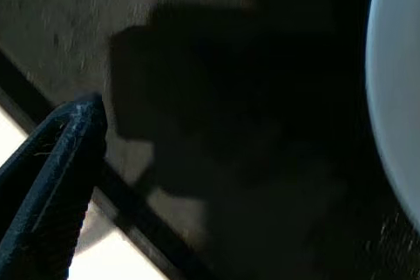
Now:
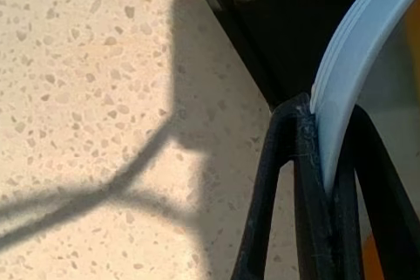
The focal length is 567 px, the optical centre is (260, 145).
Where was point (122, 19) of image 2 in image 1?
out of view
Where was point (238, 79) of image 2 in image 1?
hidden
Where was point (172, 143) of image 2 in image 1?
hidden
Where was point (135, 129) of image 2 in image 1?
out of view
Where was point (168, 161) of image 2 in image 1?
hidden
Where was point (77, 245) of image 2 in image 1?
out of view
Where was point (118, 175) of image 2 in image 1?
out of view
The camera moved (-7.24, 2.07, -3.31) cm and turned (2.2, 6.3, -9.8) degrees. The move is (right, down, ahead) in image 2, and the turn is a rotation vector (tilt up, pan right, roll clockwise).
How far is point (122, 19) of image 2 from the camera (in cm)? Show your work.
In image 1: out of view, so can't triangulate
Estimated depth ≈ 20.3 cm
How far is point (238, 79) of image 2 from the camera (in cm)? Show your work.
In image 1: hidden, so can't triangulate
Estimated depth ≈ 20.4 cm
